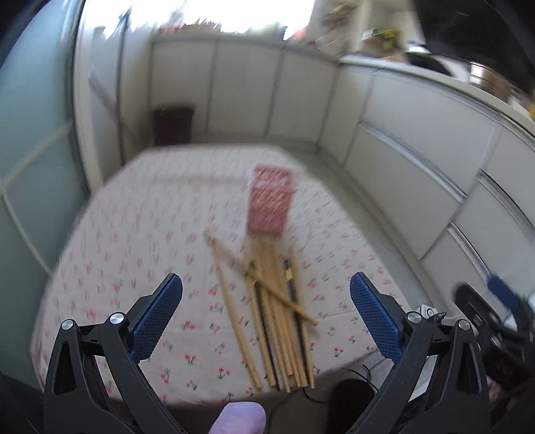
the dark bin at (171, 122)–the chopstick at (231, 309) distance (inches) = 38.9
required jaw opening for the pink perforated holder (inches) = 2.7
the chopstick at (231, 309) distance to camera (inches) = 10.2
the pink perforated holder span (inches) = 4.9
further back: the dark bin or the pink perforated holder = dark bin
